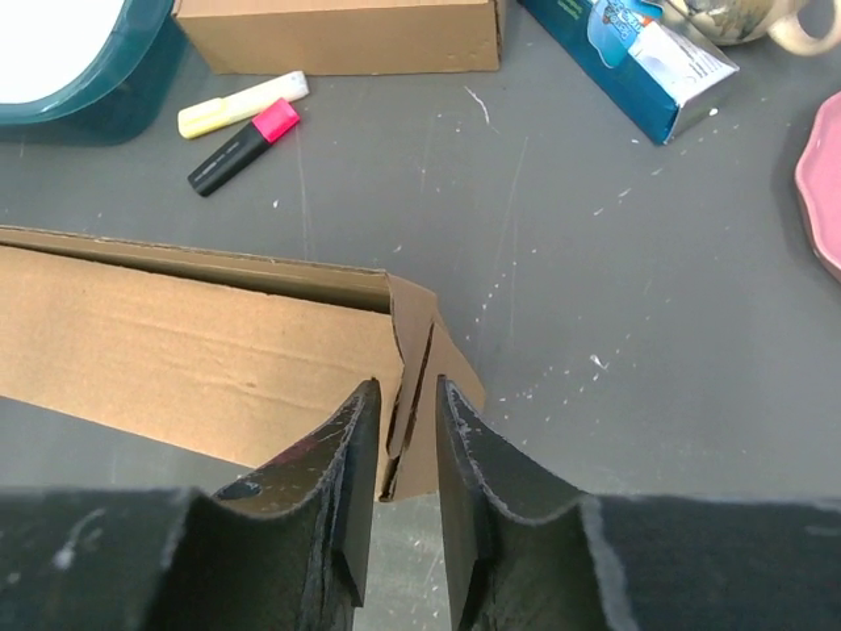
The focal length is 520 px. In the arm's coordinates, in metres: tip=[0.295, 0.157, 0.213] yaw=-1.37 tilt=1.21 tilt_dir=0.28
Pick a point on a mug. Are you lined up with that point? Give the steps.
Mug: pixel (728, 23)
Going straight down, the gripper lands at: (422, 403)
Gap right in the picture ≈ 0.179 m
Gap up in the picture ≈ 0.264 m
Picture right, in the arm's axes = (cos(yaw), sin(yaw)) = (cos(-1.37), sin(-1.37)) = (0.199, -0.980)
Picture up, in the arm's axes = (-sin(yaw), cos(yaw)) = (0.980, 0.199)
Move = gap right × picture right + gap up × picture up = 0.179 × (0.199, -0.980) + 0.264 × (0.980, 0.199) = (0.294, -0.123) m
Goal = tip + move = (0.295, 0.157) + (0.294, -0.123) = (0.589, 0.034) m
Distance to move = √(0.294² + (-0.123)²) = 0.319 m
Lined up (within 0.02 m)? 0.319 ≥ 0.02, so no
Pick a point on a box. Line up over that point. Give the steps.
Box: pixel (241, 36)
Going straight down, the gripper lands at: (422, 403)
Gap right in the picture ≈ -0.175 m
Gap up in the picture ≈ 0.324 m
Picture right, in the arm's axes = (cos(yaw), sin(yaw)) = (cos(-1.37), sin(-1.37)) = (0.199, -0.980)
Picture up, in the arm's axes = (-sin(yaw), cos(yaw)) = (0.980, 0.199)
Move = gap right × picture right + gap up × picture up = -0.175 × (0.199, -0.980) + 0.324 × (0.980, 0.199) = (0.283, 0.236) m
Goal = tip + move = (0.295, 0.157) + (0.283, 0.236) = (0.578, 0.393) m
Distance to move = √(0.283² + 0.236²) = 0.368 m
Lined up before moving (within 0.02 m)? 0.368 ≥ 0.02, so no
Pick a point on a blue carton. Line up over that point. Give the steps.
Blue carton: pixel (661, 71)
Going straight down, the gripper lands at: (422, 403)
Gap right in the picture ≈ 0.134 m
Gap up in the picture ≈ 0.233 m
Picture right, in the arm's axes = (cos(yaw), sin(yaw)) = (cos(-1.37), sin(-1.37)) = (0.199, -0.980)
Picture up, in the arm's axes = (-sin(yaw), cos(yaw)) = (0.980, 0.199)
Move = gap right × picture right + gap up × picture up = 0.134 × (0.199, -0.980) + 0.233 × (0.980, 0.199) = (0.255, -0.085) m
Goal = tip + move = (0.295, 0.157) + (0.255, -0.085) = (0.550, 0.072) m
Distance to move = √(0.255² + (-0.085)²) = 0.269 m
Lined up before moving (within 0.02 m)? 0.269 ≥ 0.02, so no
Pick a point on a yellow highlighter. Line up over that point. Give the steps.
Yellow highlighter: pixel (220, 112)
Going straight down, the gripper lands at: (422, 403)
Gap right in the picture ≈ -0.206 m
Gap up in the picture ≈ 0.278 m
Picture right, in the arm's axes = (cos(yaw), sin(yaw)) = (cos(-1.37), sin(-1.37)) = (0.199, -0.980)
Picture up, in the arm's axes = (-sin(yaw), cos(yaw)) = (0.980, 0.199)
Move = gap right × picture right + gap up × picture up = -0.206 × (0.199, -0.980) + 0.278 × (0.980, 0.199) = (0.231, 0.257) m
Goal = tip + move = (0.295, 0.157) + (0.231, 0.257) = (0.526, 0.414) m
Distance to move = √(0.231² + 0.257²) = 0.346 m
Lined up before moving (within 0.02 m)? 0.346 ≥ 0.02, so no
